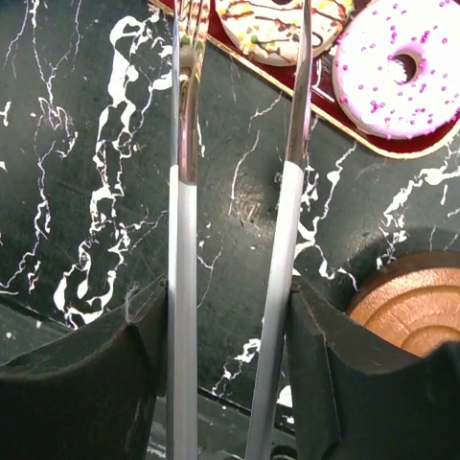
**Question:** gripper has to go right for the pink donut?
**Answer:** Yes

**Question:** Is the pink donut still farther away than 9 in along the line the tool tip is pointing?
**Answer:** No

